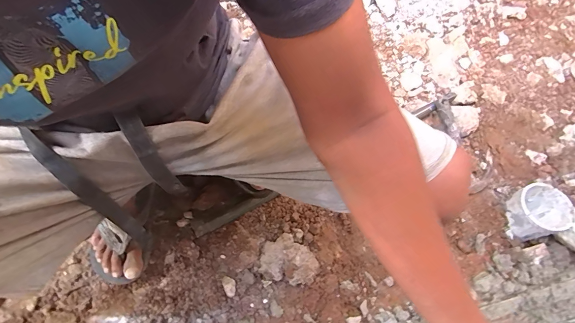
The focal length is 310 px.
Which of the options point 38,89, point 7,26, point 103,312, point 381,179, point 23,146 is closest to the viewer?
point 7,26

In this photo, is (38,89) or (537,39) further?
(537,39)

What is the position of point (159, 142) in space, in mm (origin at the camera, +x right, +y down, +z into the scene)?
(-156, -23, 385)

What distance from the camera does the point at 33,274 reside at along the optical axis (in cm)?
37.0

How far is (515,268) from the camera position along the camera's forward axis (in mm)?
700

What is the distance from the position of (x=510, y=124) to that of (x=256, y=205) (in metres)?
0.706

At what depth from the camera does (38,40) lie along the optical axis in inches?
7.49

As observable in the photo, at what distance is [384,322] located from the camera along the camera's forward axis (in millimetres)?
621

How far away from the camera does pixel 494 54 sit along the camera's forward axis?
0.898m

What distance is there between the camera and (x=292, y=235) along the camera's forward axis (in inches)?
25.99

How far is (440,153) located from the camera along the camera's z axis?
1.176 feet

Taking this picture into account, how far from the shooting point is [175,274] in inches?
24.31

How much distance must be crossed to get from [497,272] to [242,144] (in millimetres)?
646

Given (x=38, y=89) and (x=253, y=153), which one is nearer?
(x=38, y=89)

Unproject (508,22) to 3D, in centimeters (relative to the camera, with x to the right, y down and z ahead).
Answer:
(66.7, -42.0, 93.3)

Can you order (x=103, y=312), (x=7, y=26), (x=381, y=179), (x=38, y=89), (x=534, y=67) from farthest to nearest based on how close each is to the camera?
(x=534, y=67)
(x=103, y=312)
(x=381, y=179)
(x=38, y=89)
(x=7, y=26)

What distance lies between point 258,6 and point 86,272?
0.627 meters

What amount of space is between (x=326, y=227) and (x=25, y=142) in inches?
21.27

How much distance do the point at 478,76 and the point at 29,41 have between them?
99.2cm

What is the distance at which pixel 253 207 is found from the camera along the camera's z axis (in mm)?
666

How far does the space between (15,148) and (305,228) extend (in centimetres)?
50.2

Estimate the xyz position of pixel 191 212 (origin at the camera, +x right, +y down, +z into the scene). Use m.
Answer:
(-0.206, 0.110, 0.672)

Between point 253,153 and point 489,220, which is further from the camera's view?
point 489,220
